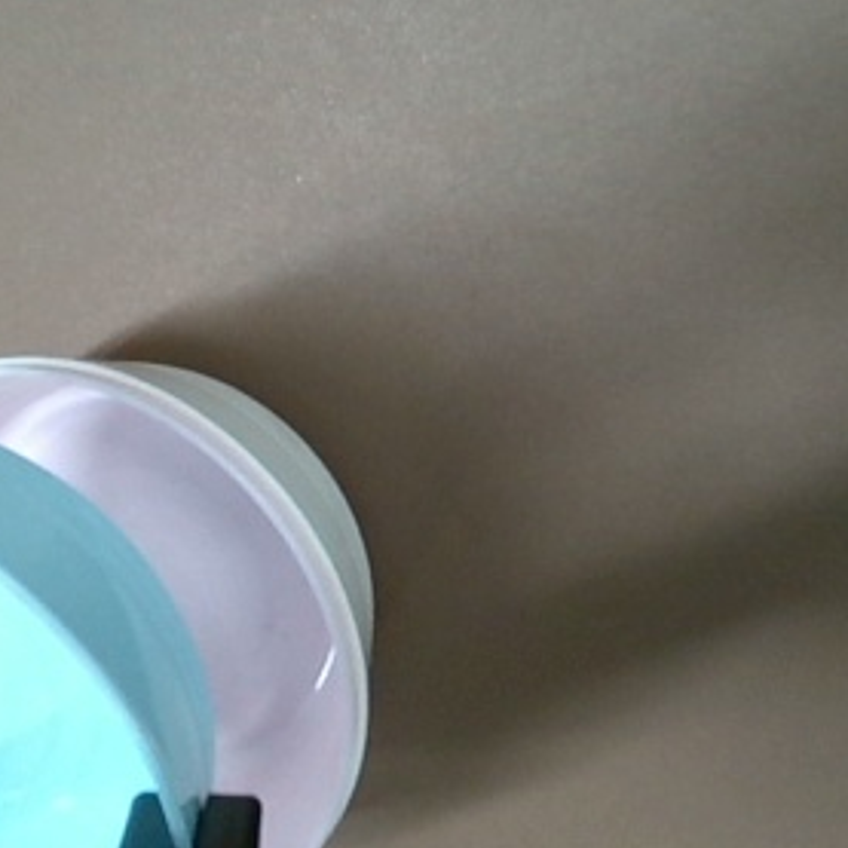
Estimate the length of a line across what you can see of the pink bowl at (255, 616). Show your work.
Real size ~ 10.4 cm
Edge pixels: (37, 358), (360, 763)
Apparent size = sqrt((360 - 37)**2 + (763 - 358)**2) = 518 px
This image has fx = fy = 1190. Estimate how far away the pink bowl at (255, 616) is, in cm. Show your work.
Depth = focal length * real size / apparent size = 1190 * 10.4 / 518 = 23.9 cm
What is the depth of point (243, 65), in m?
0.234
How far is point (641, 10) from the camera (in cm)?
20.7
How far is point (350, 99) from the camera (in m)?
0.229
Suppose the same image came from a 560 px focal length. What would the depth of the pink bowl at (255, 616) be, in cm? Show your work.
Depth = focal length * real size / apparent size = 560 * 10.4 / 518 = 11.2 cm
